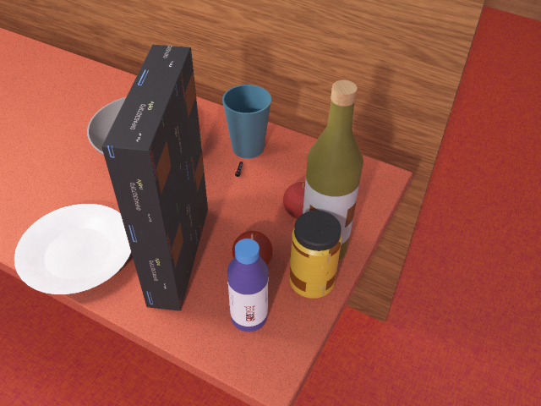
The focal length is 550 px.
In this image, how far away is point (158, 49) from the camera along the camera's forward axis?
0.70 metres

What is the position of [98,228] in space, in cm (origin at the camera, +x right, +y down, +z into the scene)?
(-27.9, 4.2, 89.3)

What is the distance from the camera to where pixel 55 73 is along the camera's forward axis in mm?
1202

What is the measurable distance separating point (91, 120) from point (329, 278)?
21.34 inches

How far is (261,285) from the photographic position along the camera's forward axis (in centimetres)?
70.3

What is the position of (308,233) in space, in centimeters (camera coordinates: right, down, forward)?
(5.1, 4.1, 73.2)

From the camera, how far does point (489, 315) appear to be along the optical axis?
1729 mm

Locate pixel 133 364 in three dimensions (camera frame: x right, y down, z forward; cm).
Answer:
(-39.7, 47.1, 160.1)

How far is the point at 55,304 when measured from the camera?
1.74 meters

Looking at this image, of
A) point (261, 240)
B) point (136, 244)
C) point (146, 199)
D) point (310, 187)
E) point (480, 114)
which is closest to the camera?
point (146, 199)

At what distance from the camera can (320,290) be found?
2.604ft

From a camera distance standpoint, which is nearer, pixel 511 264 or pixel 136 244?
pixel 136 244

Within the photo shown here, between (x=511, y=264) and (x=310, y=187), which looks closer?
(x=310, y=187)

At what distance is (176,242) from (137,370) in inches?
39.38

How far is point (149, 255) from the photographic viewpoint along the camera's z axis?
2.309ft

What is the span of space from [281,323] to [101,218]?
1.135 ft

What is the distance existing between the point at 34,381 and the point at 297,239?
1178 mm

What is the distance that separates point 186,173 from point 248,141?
258 millimetres

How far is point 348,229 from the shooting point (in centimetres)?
81.9

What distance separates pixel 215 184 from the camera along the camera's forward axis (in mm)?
972

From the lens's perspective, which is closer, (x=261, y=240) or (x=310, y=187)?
(x=310, y=187)

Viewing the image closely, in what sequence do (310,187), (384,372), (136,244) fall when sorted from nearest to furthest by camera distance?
1. (136,244)
2. (310,187)
3. (384,372)

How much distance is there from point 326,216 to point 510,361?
116.4cm
